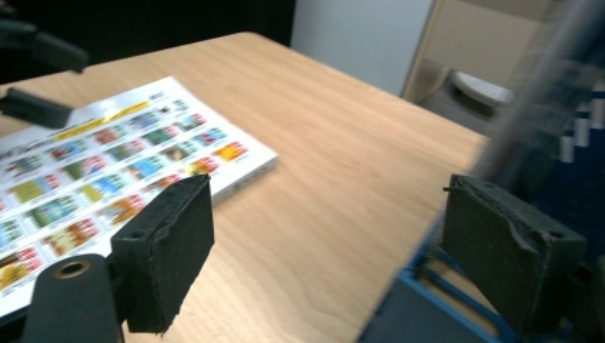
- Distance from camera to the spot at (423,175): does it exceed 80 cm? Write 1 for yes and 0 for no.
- 0
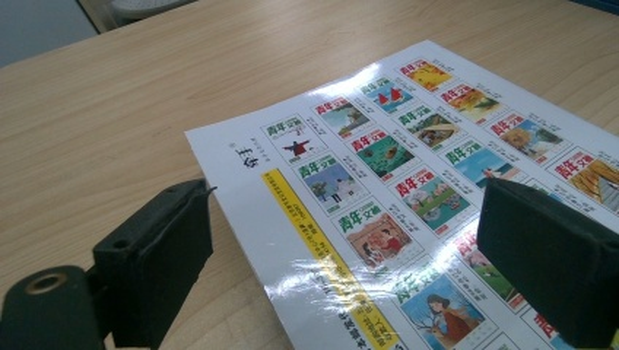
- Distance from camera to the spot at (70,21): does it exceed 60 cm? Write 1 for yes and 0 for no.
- 1
